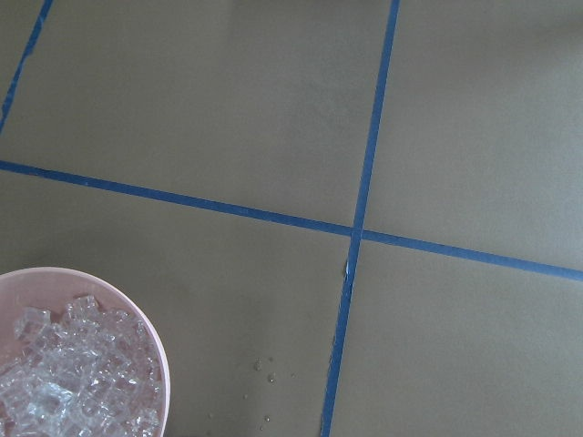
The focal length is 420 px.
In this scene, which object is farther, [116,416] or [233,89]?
[233,89]

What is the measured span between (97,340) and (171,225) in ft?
0.423

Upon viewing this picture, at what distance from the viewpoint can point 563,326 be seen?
423 mm

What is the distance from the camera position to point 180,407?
15.66 inches

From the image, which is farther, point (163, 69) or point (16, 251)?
point (163, 69)

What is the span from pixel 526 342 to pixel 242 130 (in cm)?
36.4

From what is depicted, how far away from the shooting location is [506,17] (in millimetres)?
503

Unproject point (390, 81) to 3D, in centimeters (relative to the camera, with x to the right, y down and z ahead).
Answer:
(11.1, -15.5, 48.0)

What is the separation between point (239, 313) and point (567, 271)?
34.1 centimetres

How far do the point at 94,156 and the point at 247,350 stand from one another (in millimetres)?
261

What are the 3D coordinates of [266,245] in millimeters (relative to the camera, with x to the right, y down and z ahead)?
(-27, 29, 434)

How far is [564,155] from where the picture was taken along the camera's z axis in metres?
0.465

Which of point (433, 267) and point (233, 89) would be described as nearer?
point (433, 267)

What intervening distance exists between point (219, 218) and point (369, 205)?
159mm

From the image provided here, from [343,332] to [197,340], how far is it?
14.4 centimetres

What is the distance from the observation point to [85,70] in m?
0.475

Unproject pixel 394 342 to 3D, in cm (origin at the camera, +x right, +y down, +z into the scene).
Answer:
(10.1, 12.4, 41.5)

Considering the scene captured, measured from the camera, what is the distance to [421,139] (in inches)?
18.29

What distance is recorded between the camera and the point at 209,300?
0.420 metres

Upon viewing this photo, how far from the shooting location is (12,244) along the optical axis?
42.9cm

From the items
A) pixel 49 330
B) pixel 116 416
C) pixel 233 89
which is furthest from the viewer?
pixel 233 89

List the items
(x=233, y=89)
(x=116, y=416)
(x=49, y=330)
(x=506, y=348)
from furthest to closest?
(x=233, y=89)
(x=506, y=348)
(x=49, y=330)
(x=116, y=416)

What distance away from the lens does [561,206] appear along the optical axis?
0.451 metres
